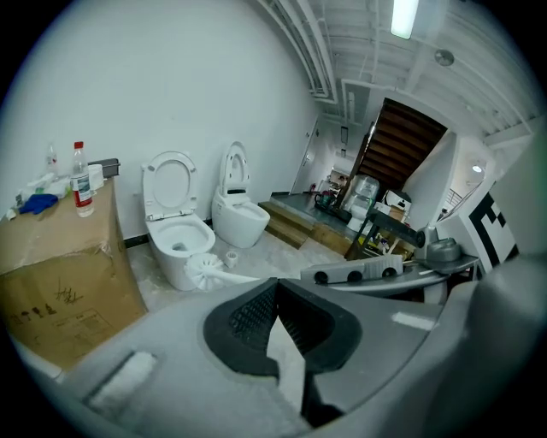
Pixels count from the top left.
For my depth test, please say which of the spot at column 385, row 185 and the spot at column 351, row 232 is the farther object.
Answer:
the spot at column 385, row 185
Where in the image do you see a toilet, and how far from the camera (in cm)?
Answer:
column 179, row 241, 78 centimeters
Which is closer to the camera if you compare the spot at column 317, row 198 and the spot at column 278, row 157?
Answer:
the spot at column 278, row 157
